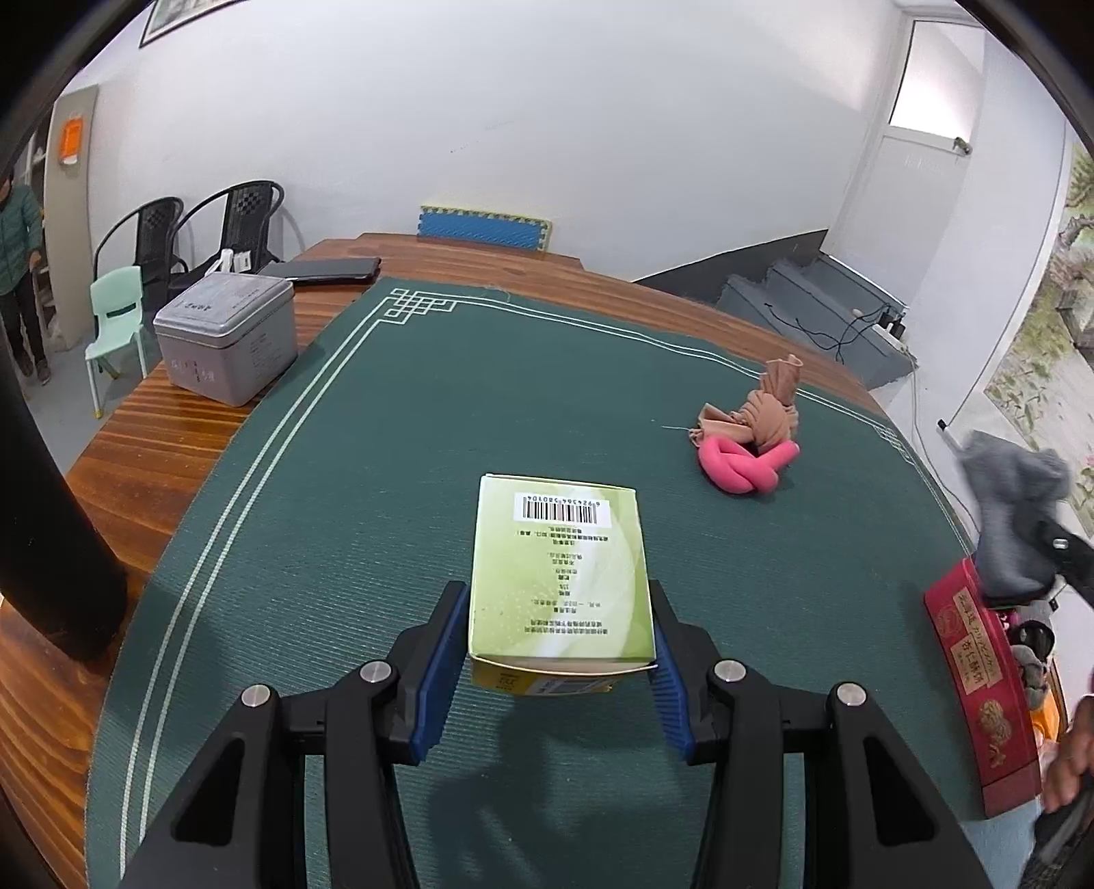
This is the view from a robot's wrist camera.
If a hook dragged the pink knotted sock at (742, 466) horizontally until it lined up with the picture's centre, would it move right or left?
Answer:
Left
From the camera's view, to catch the dark laptop before it topples sideways into the pink knotted sock at (742, 466), put the support on its left or right side?
Answer:
Right
Suppose the image were accidentally flipped left-to-right. On which side of centre would the tan knotted stocking then be, right or left?
Answer:
Left
Wiping the photo from its left edge toward its right edge, which gets reached sooner, the dark laptop or the tan knotted stocking?
Answer:
The dark laptop
If you index the photo as a matrix with rows counted from the top, does the dark laptop sit in a later row than the pink knotted sock at (742, 466)?
Answer:
No
